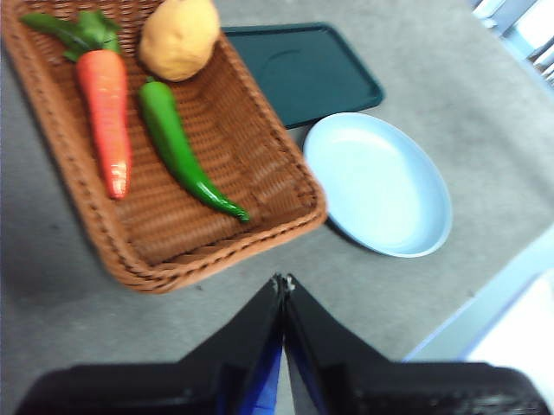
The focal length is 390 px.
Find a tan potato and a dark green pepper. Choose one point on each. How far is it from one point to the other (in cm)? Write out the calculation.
Tan potato: at (179, 36), depth ≈ 36.8 cm
Dark green pepper: at (177, 147), depth ≈ 34.8 cm
Gap across the image ≈ 10.6 cm
Depth gap = 36.8 − 34.8 = 2.0 cm
Straight-line distance = √(gap across the image² + depth gap²) = √(10.6² + 2.0²) = 10.8 cm
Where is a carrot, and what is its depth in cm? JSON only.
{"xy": [103, 112], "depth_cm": 33.1}
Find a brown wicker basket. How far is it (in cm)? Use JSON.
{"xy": [174, 226], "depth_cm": 34.1}
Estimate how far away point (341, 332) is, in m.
0.090
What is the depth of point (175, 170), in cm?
34.9
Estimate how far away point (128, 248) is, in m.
0.264
